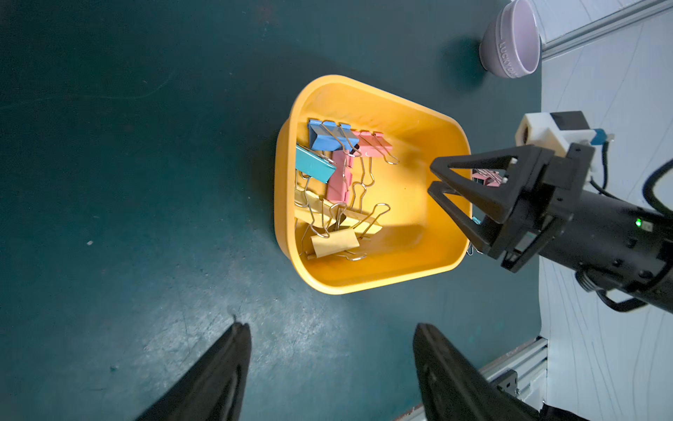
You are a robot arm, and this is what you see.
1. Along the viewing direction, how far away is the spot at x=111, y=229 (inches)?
6.3
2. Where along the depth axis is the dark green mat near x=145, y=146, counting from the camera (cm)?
16.9
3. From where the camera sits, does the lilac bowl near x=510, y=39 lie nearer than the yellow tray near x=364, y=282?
No
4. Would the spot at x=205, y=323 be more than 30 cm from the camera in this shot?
No
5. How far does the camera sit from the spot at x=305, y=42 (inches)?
9.3
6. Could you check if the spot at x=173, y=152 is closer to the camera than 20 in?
Yes
